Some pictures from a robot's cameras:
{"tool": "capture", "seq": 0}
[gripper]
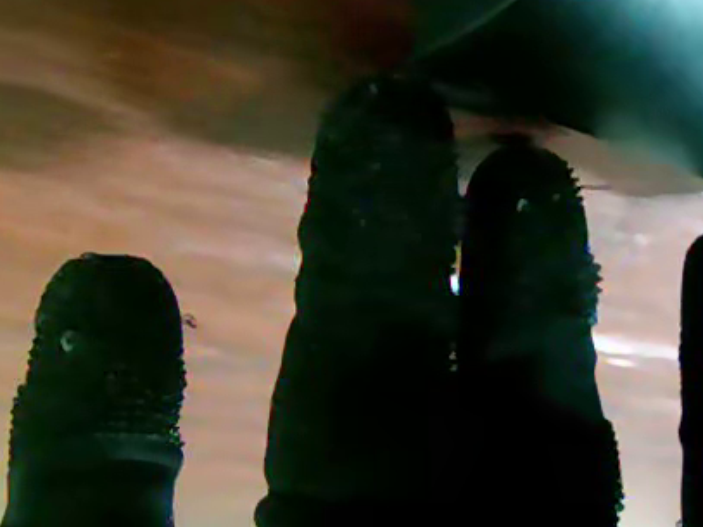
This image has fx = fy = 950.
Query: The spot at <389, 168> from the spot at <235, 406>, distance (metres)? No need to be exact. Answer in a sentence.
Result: The distance of the spot at <389, 168> from the spot at <235, 406> is about 0.16m.
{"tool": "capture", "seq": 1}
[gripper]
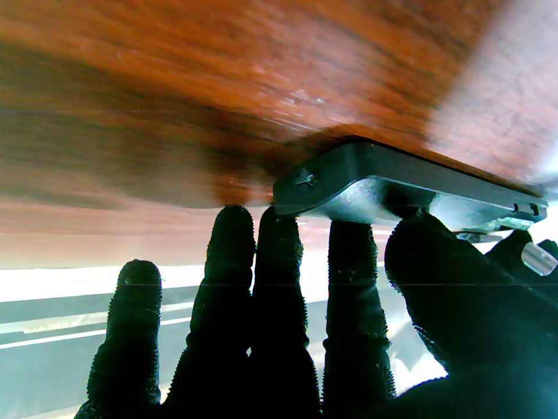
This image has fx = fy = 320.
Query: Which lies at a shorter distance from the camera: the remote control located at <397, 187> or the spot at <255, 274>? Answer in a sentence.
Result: When the remote control located at <397, 187> and the spot at <255, 274> are compared by distance to the camera, the closer is the remote control located at <397, 187>.
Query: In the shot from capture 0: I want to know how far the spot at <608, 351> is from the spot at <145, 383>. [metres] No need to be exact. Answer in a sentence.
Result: The vector from the spot at <608, 351> to the spot at <145, 383> has a length of 0.13m.
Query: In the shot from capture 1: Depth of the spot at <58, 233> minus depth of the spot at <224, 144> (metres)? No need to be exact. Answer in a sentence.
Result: Relative to the camera, the spot at <58, 233> is deeper than the spot at <224, 144> by 0.09m.
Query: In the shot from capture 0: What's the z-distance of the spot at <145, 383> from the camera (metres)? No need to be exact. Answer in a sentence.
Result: Measured from the camera, the spot at <145, 383> is 0.12m away.
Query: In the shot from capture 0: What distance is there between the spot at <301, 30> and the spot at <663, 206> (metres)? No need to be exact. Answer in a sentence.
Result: As the crow flies, the spot at <301, 30> to the spot at <663, 206> is 0.07m.
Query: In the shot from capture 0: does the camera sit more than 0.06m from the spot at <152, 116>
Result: yes
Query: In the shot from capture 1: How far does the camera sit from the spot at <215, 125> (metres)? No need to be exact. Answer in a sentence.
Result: Seen from the camera, the spot at <215, 125> lies at a depth of 0.07m.
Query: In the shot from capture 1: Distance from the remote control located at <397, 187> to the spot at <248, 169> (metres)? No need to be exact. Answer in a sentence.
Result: The Euclidean distance from the spot at <248, 169> to the remote control located at <397, 187> measures 0.04m.
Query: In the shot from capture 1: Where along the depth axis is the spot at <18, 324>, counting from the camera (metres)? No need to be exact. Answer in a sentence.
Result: As far as I can tell, the spot at <18, 324> is 0.37m from the camera.
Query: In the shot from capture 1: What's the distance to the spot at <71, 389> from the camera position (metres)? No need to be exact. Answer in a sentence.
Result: The camera depth at the spot at <71, 389> is 0.38m.
